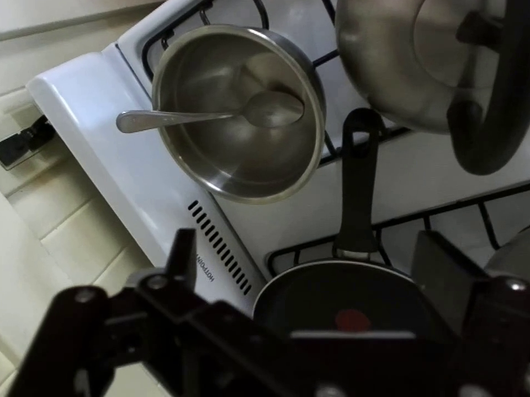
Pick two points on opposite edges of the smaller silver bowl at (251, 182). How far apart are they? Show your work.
Real size ≈ 16.2 cm
Edge pixels: (232, 200), (243, 27)
Size in pixels = √((243 − 232)² + (200 − 27)²) = 173 px
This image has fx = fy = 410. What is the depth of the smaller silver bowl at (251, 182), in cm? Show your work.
Distance from the camera = focal length × real size ÷ size in pixels = 410 × 16.2 ÷ 173 = 38.4 cm
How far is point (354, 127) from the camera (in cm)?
34.5
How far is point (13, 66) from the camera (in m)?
0.529
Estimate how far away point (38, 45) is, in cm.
57.4
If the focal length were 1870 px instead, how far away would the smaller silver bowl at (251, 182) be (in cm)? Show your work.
Distance from the camera = focal length × real size ÷ size in pixels = 1870 × 16.2 ÷ 173 = 175.1 cm
